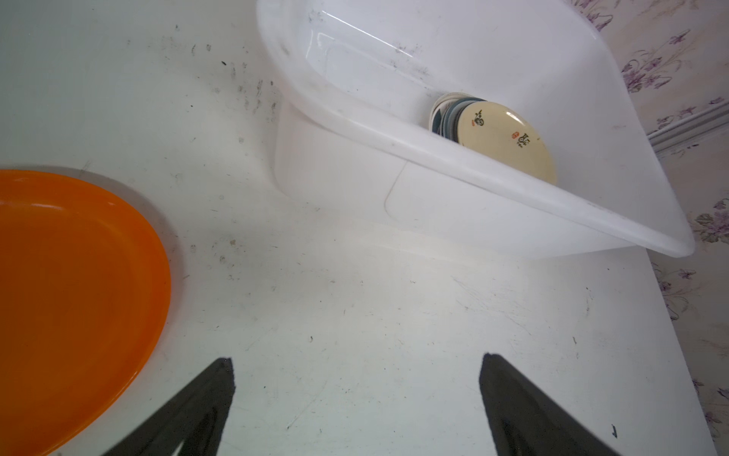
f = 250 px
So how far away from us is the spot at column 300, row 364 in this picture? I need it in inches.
7.9 inches
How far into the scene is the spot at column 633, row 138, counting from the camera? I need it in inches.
10.8 inches
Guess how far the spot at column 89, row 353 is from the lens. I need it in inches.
5.9 inches
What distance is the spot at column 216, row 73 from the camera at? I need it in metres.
0.249 metres
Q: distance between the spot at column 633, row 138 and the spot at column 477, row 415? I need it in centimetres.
32.0 centimetres
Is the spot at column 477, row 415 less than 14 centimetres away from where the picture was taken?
no
